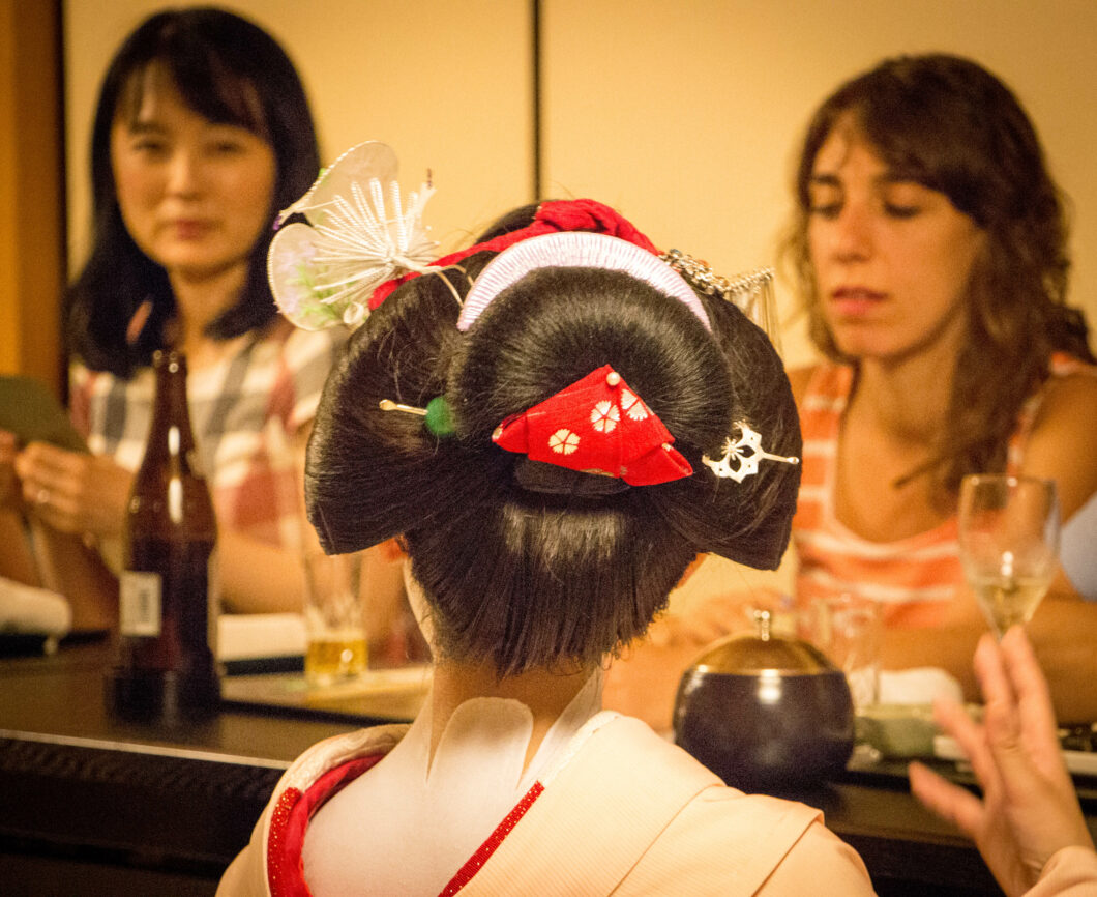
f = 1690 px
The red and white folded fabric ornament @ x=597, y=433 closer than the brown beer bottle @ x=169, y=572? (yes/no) Yes
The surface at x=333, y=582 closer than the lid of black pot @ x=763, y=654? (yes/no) No
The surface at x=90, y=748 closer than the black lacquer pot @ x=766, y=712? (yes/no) No
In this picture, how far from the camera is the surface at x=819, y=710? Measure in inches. It's roughly 44 inches from the lens.
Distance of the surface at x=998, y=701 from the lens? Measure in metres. Maybe 1.00 metres.
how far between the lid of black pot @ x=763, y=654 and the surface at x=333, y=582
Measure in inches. That's roughly 18 inches.
